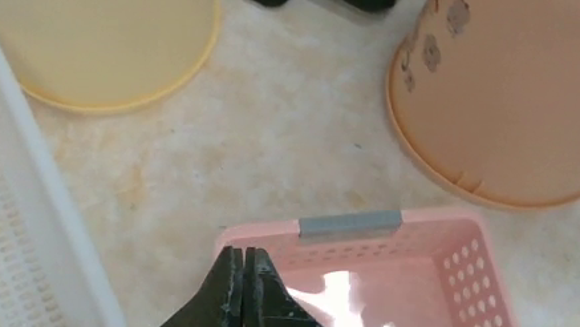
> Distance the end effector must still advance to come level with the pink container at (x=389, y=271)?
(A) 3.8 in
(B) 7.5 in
(B) 7.5 in
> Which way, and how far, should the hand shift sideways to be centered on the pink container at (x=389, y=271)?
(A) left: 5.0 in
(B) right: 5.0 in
(B) right: 5.0 in
